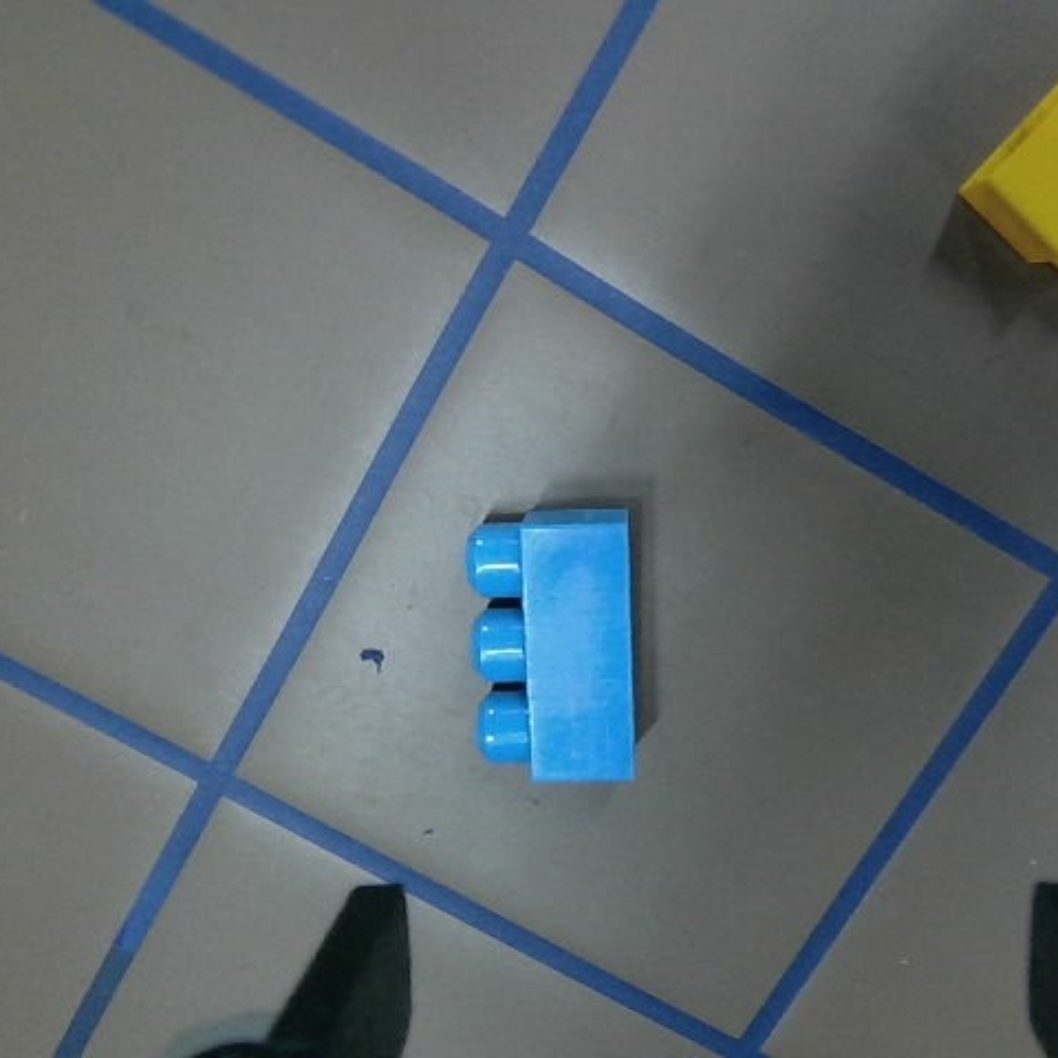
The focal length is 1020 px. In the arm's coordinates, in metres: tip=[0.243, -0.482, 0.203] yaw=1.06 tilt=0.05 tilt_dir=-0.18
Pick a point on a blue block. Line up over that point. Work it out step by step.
Blue block: pixel (556, 640)
Going straight down, the gripper lands at: (674, 589)
Gap right in the image ≈ -0.042 m
Gap up in the image ≈ -0.011 m
Image right, in the arm's axes = (cos(yaw), sin(yaw)) = (cos(1.06), sin(1.06)) = (0.489, 0.872)
Image up, in the arm's axes = (-sin(yaw), cos(yaw)) = (-0.872, 0.489)
Move = gap right * image right + gap up * image up = -0.042 * (0.489, 0.872) + (-0.011) * (-0.872, 0.489) = (-0.011, -0.042) m
Target = tip + move = (0.243, -0.482) + (-0.011, -0.042) = (0.232, -0.524) m
Distance to move = sqrt((-0.011)^2 + (-0.042)^2) = 0.043 m
Lined up already (within 0.02 m)? 0.043 >= 0.02, so no
